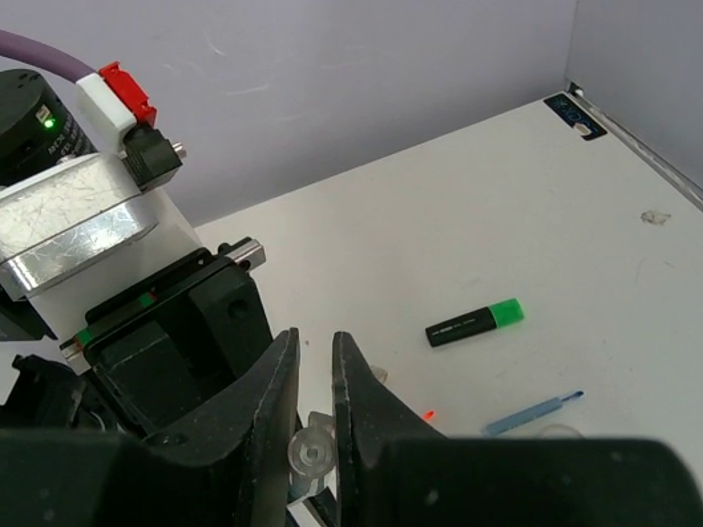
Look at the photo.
Question: How far is the spot at (611, 246) from me, looking through this camera? In cm, please.
Answer: 61.2

Question: Tell me how far into the scene the thin blue pen at (532, 412) sits, measured from the camera. In cm, please.
Answer: 50.1

Question: Tell me how far it is between the green-capped marker at (475, 321) and the thin blue pen at (532, 412). In cm, please.
Answer: 11.0

Question: Is it more than 40 centimetres from the camera to the green-capped marker at (475, 321)? Return a boolean.
Answer: true

